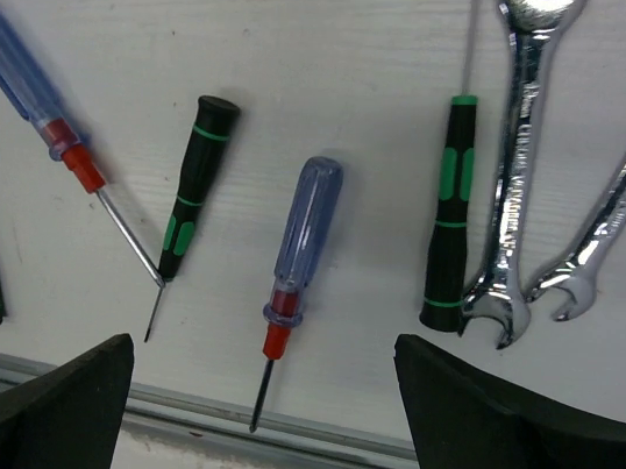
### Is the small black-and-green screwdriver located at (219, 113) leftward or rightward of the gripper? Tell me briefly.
My answer: left.

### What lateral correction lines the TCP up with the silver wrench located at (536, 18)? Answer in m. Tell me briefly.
Should be 0.099 m right.

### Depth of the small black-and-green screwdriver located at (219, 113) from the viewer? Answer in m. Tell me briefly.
0.195 m, roughly.

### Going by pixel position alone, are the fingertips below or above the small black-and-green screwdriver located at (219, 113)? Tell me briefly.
The fingertips appear below the small black-and-green screwdriver located at (219, 113) in the frame.

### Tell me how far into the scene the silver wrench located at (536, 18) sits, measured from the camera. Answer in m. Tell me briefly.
Maybe 0.162 m.

